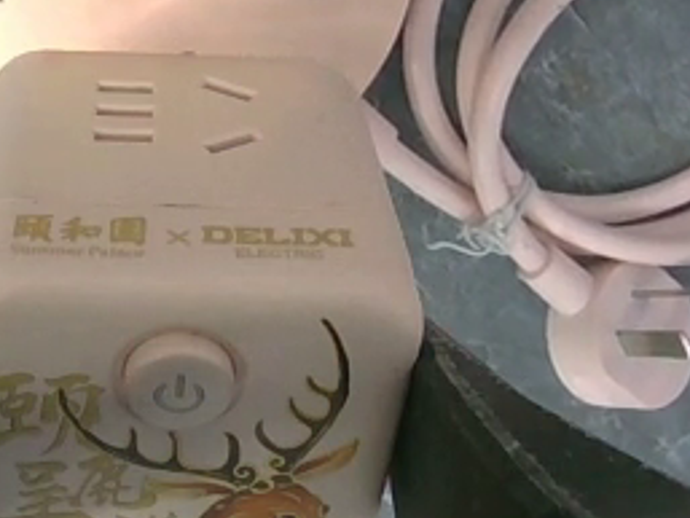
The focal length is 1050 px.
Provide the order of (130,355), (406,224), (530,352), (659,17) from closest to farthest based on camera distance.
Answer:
(130,355) → (659,17) → (406,224) → (530,352)

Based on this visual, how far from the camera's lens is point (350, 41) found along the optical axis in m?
0.21

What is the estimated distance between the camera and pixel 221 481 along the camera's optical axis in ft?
0.43

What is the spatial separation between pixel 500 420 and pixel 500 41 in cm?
13.7

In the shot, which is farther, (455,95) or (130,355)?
(455,95)

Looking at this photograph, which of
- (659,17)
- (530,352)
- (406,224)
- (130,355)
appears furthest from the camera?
(530,352)

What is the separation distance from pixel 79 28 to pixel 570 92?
0.12 meters

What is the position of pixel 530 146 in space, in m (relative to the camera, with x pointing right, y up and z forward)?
(0.043, 0.027, 0.258)

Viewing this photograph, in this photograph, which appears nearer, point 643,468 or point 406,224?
point 643,468

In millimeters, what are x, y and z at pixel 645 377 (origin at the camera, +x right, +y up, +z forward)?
(69, -27, 260)

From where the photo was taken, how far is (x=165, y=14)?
0.20 metres

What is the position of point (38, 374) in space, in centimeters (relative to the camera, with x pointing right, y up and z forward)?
(-3.5, -1.3, 11.8)

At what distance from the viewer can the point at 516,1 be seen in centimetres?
23.6

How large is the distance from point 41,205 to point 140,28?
0.279 ft

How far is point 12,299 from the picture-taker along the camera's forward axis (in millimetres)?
113

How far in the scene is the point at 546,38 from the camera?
0.24 m

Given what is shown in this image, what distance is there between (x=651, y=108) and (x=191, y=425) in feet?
0.55

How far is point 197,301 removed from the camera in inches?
4.61

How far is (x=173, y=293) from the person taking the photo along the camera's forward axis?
116 mm

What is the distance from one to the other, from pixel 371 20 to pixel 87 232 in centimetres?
10.1

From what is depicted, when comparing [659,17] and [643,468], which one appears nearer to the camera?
[643,468]

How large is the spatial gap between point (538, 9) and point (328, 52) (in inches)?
1.88

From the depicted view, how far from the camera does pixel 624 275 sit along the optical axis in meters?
0.26
